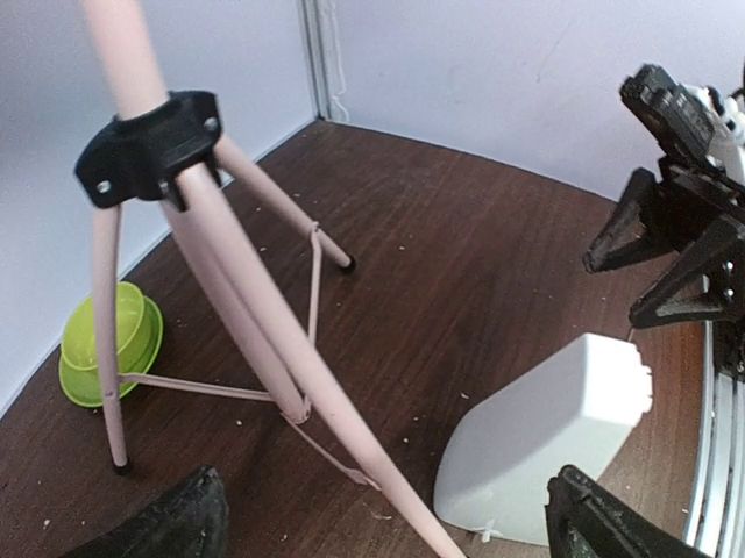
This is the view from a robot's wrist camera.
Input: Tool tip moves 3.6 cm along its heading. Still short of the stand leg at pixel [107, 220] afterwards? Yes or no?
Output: Yes.
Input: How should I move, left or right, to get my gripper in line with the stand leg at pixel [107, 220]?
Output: left
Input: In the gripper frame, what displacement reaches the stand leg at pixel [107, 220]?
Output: 10.8 cm left, 6.0 cm up and 6.0 cm forward.
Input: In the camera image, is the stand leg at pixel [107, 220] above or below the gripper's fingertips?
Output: Above.
